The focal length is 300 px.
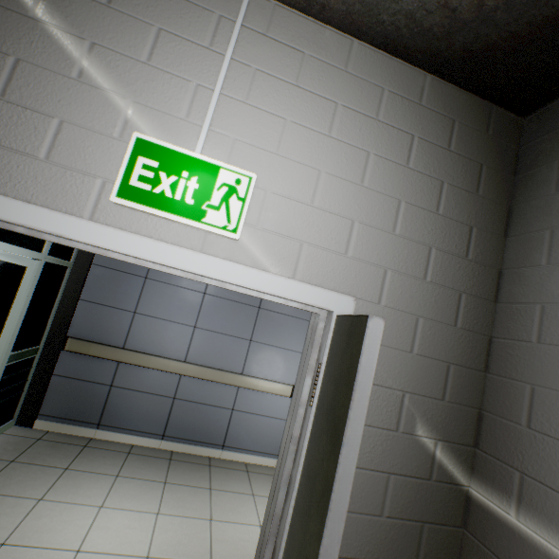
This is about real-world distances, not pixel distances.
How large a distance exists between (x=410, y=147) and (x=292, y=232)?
730mm

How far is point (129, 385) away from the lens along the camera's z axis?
13.2 feet

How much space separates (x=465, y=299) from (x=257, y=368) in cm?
342

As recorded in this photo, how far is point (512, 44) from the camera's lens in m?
1.26

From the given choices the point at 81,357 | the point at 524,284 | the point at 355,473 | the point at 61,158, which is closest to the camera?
the point at 61,158

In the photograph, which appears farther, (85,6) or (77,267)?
(77,267)

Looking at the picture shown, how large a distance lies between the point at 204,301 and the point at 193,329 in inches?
15.9

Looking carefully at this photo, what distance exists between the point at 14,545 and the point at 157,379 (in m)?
2.00

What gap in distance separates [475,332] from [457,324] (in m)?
0.10

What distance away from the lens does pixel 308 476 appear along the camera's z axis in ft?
3.52

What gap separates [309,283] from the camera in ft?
4.13

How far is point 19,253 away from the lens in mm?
2801

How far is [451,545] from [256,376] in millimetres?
3269

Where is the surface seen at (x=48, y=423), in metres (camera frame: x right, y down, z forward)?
(-2.85, 1.77, 3.75)

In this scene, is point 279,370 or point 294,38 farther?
point 279,370

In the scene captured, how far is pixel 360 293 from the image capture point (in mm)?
1311

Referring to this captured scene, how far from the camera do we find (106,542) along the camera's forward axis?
7.91 ft

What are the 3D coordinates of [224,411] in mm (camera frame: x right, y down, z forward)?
(-776, 1839, 4266)

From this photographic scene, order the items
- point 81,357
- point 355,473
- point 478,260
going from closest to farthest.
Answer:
point 355,473, point 478,260, point 81,357

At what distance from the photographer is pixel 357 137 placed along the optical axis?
1.36 metres

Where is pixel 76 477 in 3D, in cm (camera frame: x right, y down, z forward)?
(-203, 197, 306)

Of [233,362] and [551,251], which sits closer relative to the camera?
[551,251]

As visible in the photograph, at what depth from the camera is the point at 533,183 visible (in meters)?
1.45
